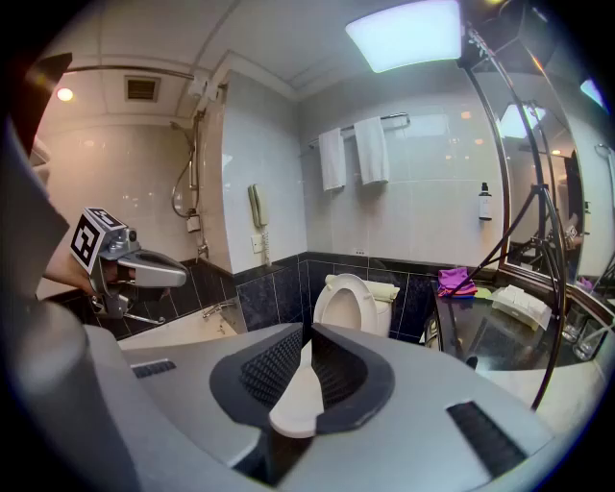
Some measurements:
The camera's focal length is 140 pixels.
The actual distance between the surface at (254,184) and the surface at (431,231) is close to 92.5 centimetres.
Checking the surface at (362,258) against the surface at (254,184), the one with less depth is the surface at (254,184).
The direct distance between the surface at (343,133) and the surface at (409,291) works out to 97.3 centimetres.
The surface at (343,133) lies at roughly 69.2 centimetres from the camera.
